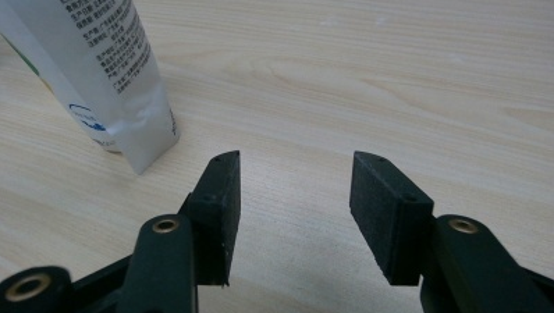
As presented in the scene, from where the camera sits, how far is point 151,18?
0.908 feet

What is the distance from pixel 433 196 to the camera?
0.151 meters

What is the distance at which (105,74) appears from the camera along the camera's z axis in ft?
0.399

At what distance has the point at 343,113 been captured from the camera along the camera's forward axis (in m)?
0.188

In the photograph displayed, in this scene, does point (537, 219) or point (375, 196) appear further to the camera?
point (537, 219)

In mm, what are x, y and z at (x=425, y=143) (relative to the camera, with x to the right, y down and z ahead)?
(83, -7, 171)

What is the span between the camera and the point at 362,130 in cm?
17.9

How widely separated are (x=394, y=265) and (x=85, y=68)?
0.416 feet

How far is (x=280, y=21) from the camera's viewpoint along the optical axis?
261mm

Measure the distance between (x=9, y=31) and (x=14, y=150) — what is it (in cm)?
11.1

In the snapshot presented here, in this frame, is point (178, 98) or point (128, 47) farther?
point (178, 98)

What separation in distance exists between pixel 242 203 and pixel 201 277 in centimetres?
7.7

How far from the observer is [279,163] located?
0.549ft

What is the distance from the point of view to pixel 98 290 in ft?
0.203

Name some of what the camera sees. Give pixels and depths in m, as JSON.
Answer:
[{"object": "pouch", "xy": [107, 66], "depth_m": 0.121}]

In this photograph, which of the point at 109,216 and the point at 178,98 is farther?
the point at 178,98

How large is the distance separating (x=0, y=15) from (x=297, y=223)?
5.37 inches

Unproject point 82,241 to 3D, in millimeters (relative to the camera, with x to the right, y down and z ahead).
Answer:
(-94, 41, 142)
